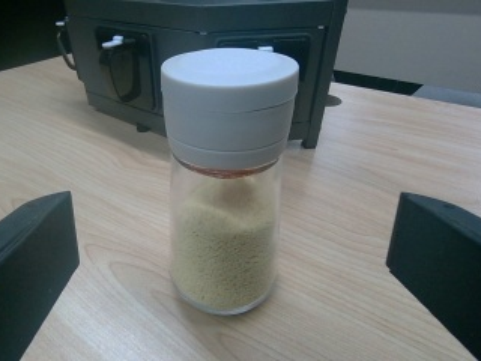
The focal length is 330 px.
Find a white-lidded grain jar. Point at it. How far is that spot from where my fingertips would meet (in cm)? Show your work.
Where the fingertips would meet: at (228, 199), depth ≈ 11.2 cm
White-lidded grain jar: at (227, 86), depth ≈ 13.5 cm
Ahead = object depth - fingertip depth = 13.5 - 11.2 = 2.3 cm
Right of the fingertips ≈ 0.2 cm
Down from the fingertips ≈ -4.5 cm
Total distance = √(ahead² + right² + down²) = √(2.3² + 0.2² + (-4.5)²) = 5.1 cm
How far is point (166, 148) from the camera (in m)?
0.42
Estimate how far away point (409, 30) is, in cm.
140.0
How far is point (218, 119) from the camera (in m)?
0.14
